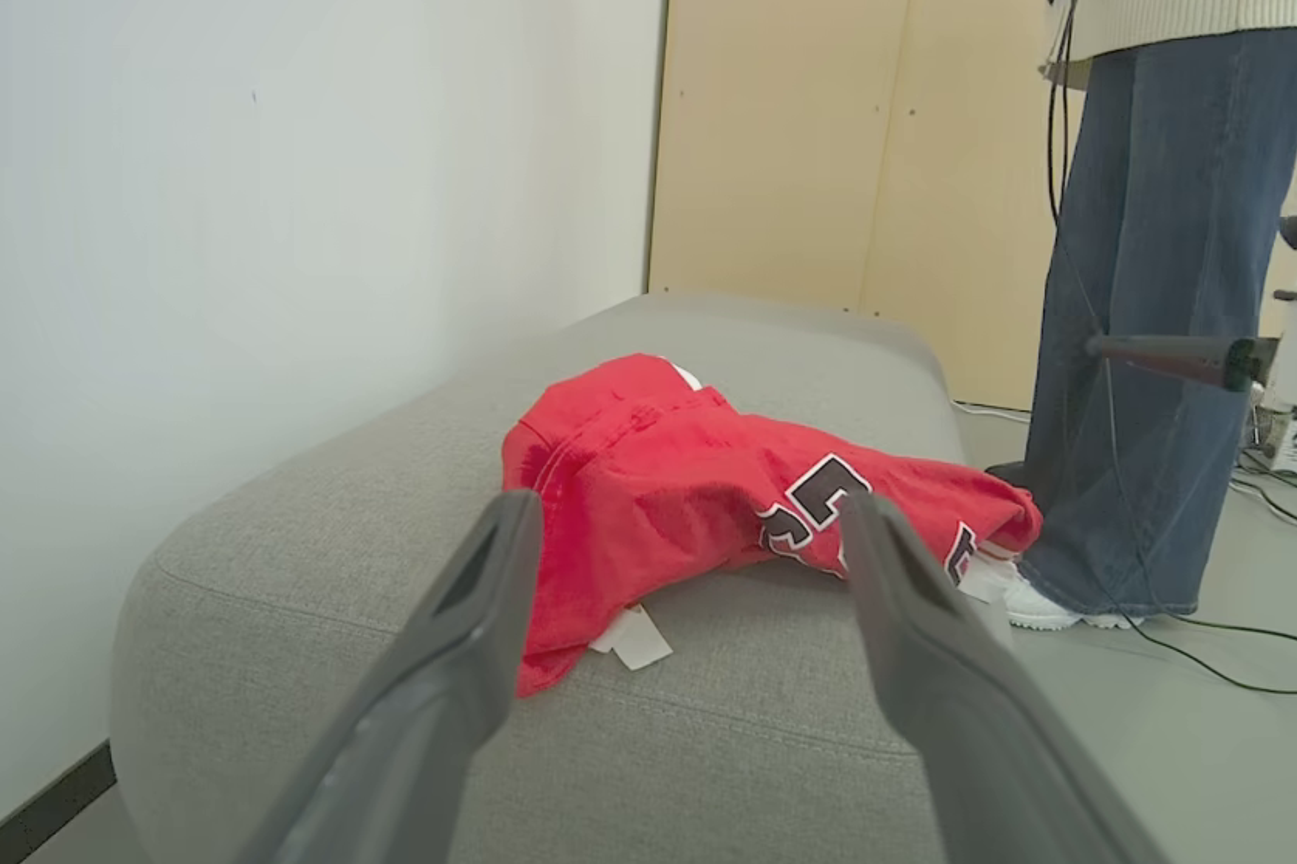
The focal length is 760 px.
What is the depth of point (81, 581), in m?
0.610
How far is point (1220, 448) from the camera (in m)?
0.952
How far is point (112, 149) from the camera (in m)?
0.568
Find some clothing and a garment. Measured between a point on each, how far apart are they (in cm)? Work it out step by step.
Clothing: pixel (1197, 104), depth ≈ 85.2 cm
Garment: pixel (687, 486), depth ≈ 38.0 cm
Offset in the image plane ≈ 70.6 cm
Depth offset = 85.2 - 38.0 = 47.2 cm
Straight-line distance = sqrt(offset in the image plane^2 + depth offset^2) = sqrt(70.6^2 + 47.2^2) = 84.9 cm
